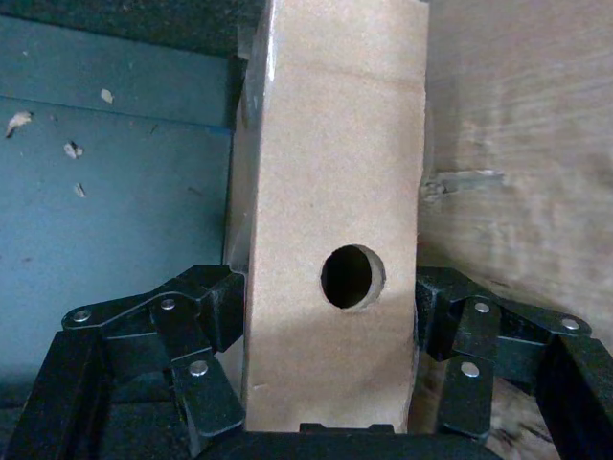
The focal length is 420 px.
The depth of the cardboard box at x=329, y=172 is 121 millimetres.
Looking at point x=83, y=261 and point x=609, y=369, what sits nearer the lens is point x=609, y=369.
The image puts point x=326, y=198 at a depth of 121 millimetres.
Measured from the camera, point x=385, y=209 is 125 millimetres away.
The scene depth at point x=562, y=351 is 99 millimetres.
